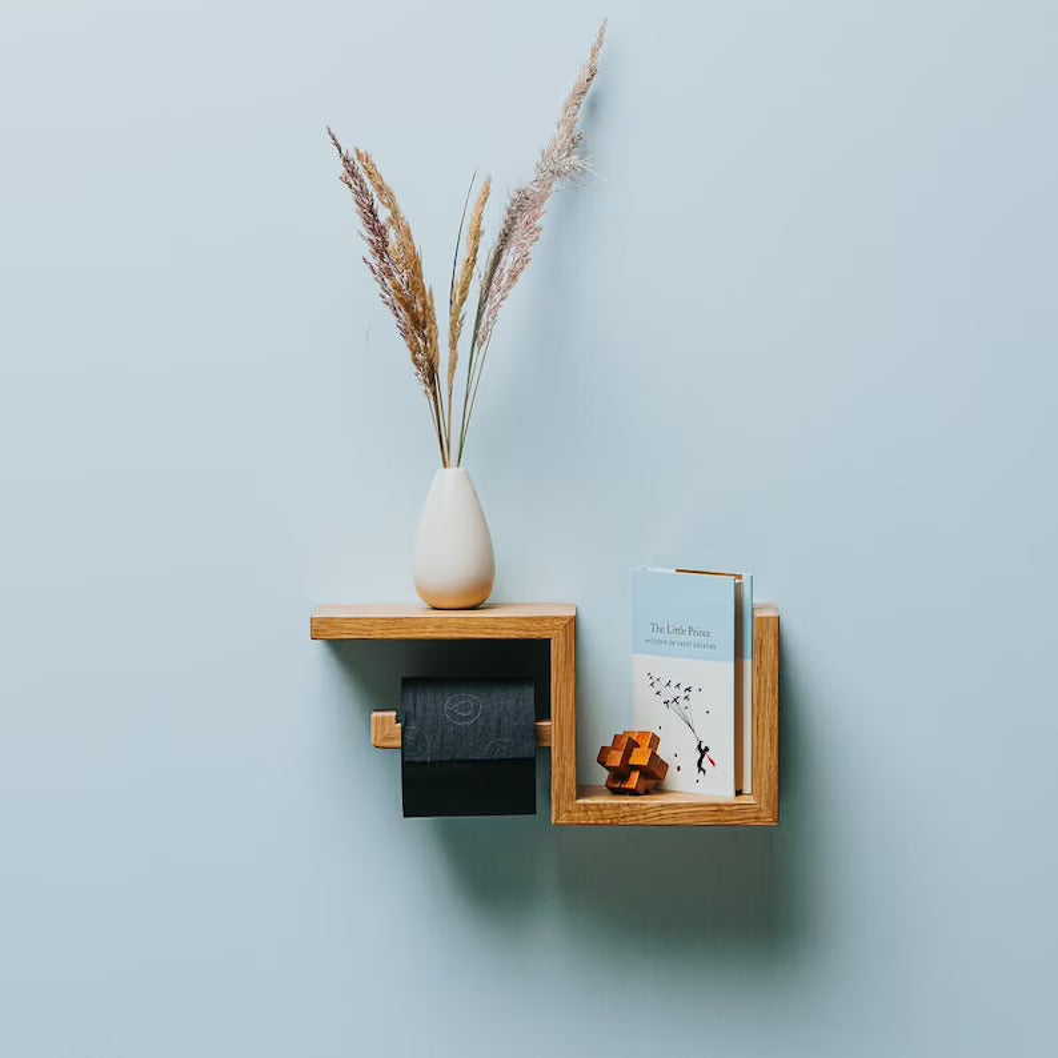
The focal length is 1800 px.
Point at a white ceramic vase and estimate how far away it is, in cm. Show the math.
Position in the image: (453, 545)
Edge pixels: (451, 468), (455, 609)
Apparent size = √((455 - 451)² + (609 - 468)²) = 141 px
Actual size ≈ 10.4 cm
Distance from the camera = focal length · actual size / apparent size = 1800 · 10.4 / 141 = 132.8 cm
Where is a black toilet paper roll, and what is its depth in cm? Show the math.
Position in the image: (468, 746)
Edge pixels: (427, 678), (507, 814)
Apparent size = √((507 - 427)² + (814 - 678)²) = 158 px
Actual size ≈ 11.5 cm
Distance from the camera = focal length · actual size / apparent size = 1800 · 11.5 / 158 = 131.0 cm
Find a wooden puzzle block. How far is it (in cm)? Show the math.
Position in the image: (633, 762)
Edge pixels: (606, 777), (660, 744)
Apparent size = √((660 - 606)² + (777 - 744)²) = 63 px
Actual size ≈ 4.7 cm
Distance from the camera = focal length · actual size / apparent size = 1800 · 4.7 / 63 = 134.3 cm
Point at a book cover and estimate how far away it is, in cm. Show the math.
Position in the image: (685, 673)
Edge pixels: (672, 569), (701, 793)
Apparent size = √((701 - 672)² + (793 - 569)²) = 226 px
Actual size ≈ 16.9 cm
Distance from the camera = focal length · actual size / apparent size = 1800 · 16.9 / 226 = 134.6 cm
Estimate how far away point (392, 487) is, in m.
1.40
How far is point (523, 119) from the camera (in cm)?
138.0
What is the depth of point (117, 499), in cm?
139.5
